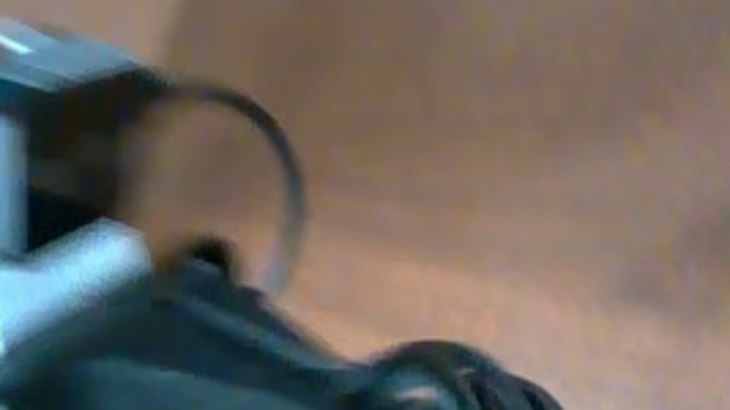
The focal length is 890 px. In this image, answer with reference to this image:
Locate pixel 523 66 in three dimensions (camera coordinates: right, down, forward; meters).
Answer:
(0.083, -0.073, 0.486)

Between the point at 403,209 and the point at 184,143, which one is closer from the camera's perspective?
the point at 403,209

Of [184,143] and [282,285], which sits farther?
[184,143]

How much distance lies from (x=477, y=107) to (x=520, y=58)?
36 millimetres

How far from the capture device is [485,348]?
17.42 inches

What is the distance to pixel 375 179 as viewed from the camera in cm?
55.5

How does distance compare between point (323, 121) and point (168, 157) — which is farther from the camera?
point (168, 157)

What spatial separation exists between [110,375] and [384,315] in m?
0.34

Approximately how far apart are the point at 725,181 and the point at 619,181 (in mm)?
51

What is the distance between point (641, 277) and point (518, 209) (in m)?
0.08

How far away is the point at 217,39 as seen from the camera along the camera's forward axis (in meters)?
0.81

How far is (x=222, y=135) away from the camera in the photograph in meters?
0.74

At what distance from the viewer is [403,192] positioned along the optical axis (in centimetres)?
53.1

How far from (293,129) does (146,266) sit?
451 mm

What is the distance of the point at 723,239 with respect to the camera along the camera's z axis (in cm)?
36.5

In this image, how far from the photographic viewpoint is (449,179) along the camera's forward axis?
50.3 centimetres

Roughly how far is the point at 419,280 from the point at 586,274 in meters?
0.11

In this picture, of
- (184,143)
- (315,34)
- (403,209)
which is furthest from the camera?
(184,143)

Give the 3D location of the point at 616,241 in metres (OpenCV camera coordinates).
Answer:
(0.109, 0.016, 0.404)

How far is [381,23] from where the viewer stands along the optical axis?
1.995 feet

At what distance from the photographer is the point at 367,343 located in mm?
513

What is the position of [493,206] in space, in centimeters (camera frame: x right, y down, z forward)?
(6.5, 0.1, 46.9)

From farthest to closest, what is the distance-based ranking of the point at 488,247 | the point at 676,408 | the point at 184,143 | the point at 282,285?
1. the point at 184,143
2. the point at 282,285
3. the point at 488,247
4. the point at 676,408
